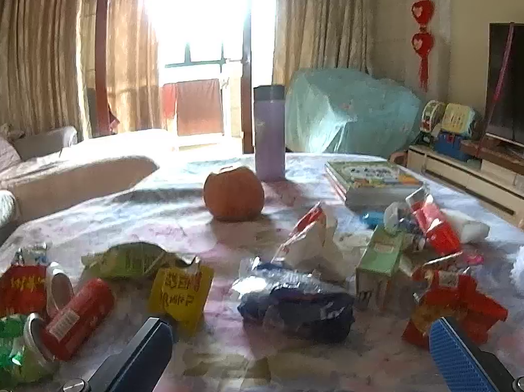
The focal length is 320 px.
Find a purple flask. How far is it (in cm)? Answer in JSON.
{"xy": [269, 132], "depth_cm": 60.4}
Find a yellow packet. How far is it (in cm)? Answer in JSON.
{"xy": [182, 294], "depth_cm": 27.3}
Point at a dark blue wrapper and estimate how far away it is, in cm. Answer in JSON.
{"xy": [298, 312], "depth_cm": 25.6}
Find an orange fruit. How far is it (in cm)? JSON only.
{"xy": [233, 201], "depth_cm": 46.6}
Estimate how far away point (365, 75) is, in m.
2.434
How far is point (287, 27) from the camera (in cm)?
228.8
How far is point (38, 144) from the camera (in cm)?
173.4
